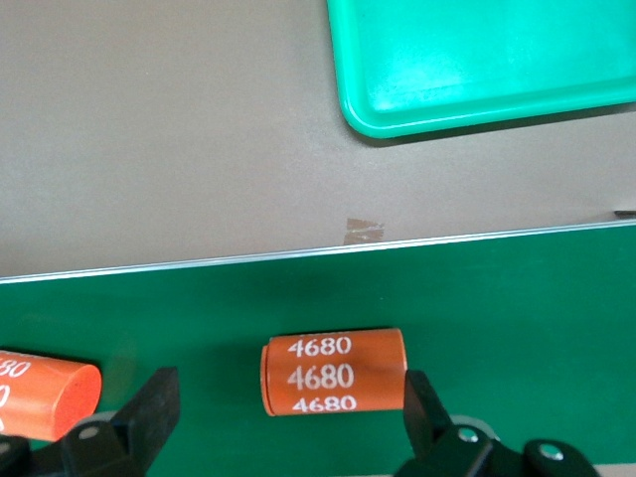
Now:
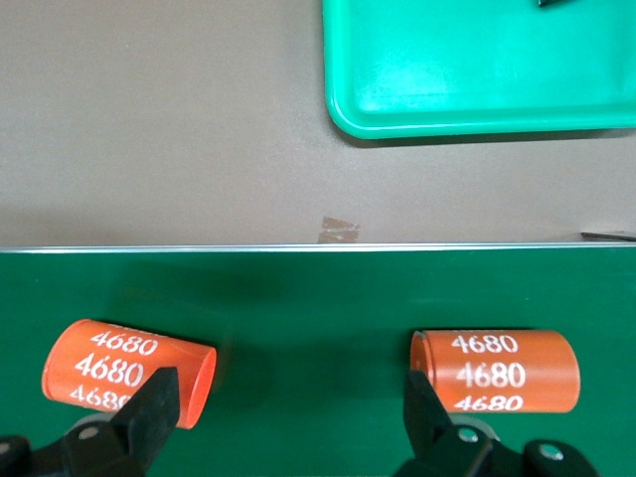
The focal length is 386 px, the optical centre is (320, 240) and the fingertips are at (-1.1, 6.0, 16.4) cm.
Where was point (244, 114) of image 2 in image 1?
[262, 126]
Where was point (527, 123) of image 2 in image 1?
[546, 106]
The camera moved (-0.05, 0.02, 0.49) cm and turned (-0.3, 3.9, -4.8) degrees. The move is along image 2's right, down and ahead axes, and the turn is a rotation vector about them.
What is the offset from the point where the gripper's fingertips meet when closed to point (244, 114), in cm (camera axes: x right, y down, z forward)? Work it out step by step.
In image 1: (262, 126)
Lens distortion: small
Corrected for the turn = (262, 126) rotated by (0.3, -3.9, 4.8) degrees = (245, 117)
Parallax in y = 117 − 114 = 3 px, too small to triangulate
Depth ≈ 29.2 cm
Right of the camera = (x − centre x) × depth / focal length = (244 − 320) × 29.2 / 386 = -5.7 cm
Down from the camera = (y − centre y) × depth / focal length = (114 − 240) × 29.2 / 386 = -9.5 cm
Offset = (right, down, depth) − fingertips = (-5.7, -9.5, 29.2) − (-1.1, 6.0, 16.4) = (-4.6, -15.5, 12.8) cm
Between the fingers? no
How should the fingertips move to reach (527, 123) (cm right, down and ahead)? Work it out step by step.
In image 1: (546, 106)
Lens distortion: small
Corrected for the turn = (546, 106) rotated by (0.3, -3.9, 4.8) degrees = (522, 126)
Parallax in x = 522 − 527 = -5 px, too small to triangulate
Depth ≈ 26.7 cm
Right of the camera ≈ 14.5 cm
Down from the camera ≈ -8.1 cm
Offset = (right, down, depth) − fingertips = (14.5, -8.1, 26.7) − (-1.1, 6.0, 16.4) = (15.6, -14.1, 10.3) cm
Between the fingers? no
